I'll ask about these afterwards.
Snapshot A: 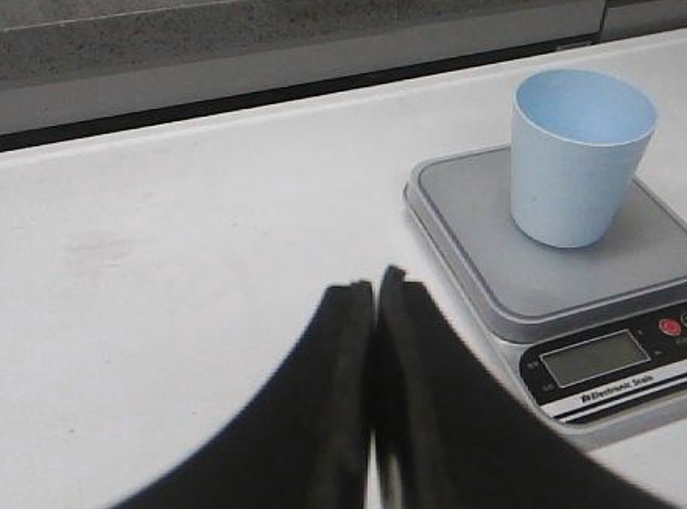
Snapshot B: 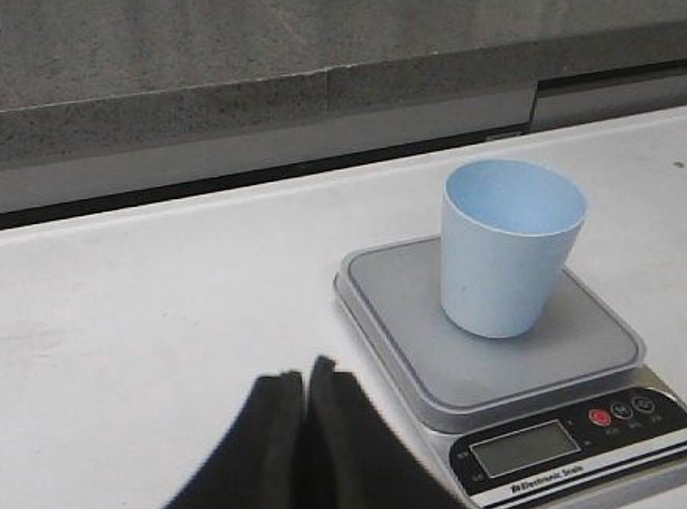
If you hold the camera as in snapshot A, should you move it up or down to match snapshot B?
Up
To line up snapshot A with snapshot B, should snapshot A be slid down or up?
Down
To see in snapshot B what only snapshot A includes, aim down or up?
Down
